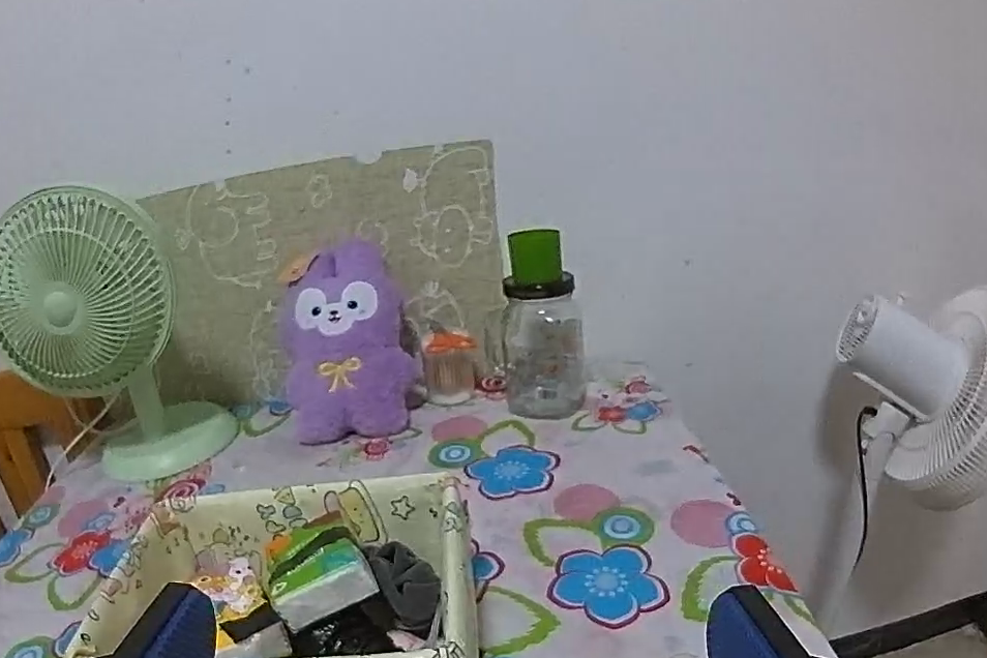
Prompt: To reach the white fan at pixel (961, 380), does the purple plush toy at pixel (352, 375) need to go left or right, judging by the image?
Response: right

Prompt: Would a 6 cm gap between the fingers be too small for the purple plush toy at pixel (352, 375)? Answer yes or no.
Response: yes

